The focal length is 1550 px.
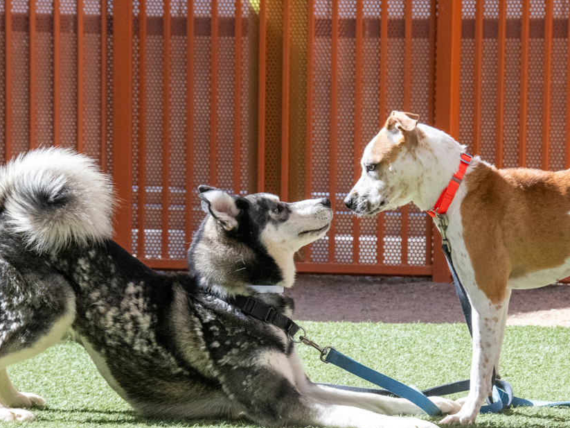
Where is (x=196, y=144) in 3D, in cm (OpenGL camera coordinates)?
(-87, 68, -1517)

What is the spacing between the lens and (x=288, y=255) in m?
6.80

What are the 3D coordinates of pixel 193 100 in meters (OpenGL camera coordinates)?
(-0.89, 1.10, -15.06)

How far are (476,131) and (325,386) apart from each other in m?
7.89

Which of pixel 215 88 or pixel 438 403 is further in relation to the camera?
pixel 215 88

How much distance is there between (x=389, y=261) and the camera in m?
15.0

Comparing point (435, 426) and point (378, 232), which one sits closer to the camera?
point (435, 426)

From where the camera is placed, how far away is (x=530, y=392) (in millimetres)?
7446

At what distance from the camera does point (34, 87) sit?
1469 centimetres

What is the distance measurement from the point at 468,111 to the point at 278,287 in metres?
8.44

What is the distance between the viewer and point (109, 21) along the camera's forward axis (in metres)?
14.9

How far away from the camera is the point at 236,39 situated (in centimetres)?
1486

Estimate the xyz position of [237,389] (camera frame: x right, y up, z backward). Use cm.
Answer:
(-19, -71, -631)

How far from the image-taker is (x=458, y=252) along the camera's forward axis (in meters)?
6.32

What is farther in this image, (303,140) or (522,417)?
(303,140)

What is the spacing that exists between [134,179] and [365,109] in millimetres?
2345

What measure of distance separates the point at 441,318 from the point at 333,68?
362cm

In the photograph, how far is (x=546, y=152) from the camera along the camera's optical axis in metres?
14.3

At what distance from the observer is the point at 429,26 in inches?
582

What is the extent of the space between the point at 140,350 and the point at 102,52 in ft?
28.8

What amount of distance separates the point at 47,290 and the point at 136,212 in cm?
874
